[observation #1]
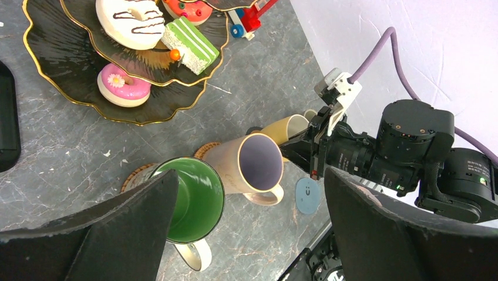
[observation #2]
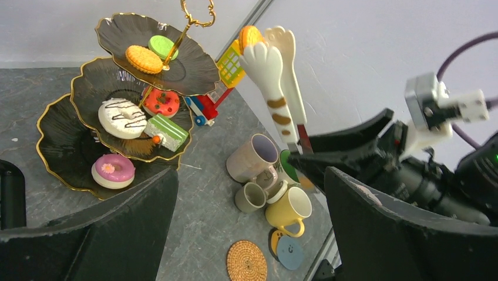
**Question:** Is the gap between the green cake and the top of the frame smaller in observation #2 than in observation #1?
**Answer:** no

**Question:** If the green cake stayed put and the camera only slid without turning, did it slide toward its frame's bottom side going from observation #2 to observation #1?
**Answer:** yes

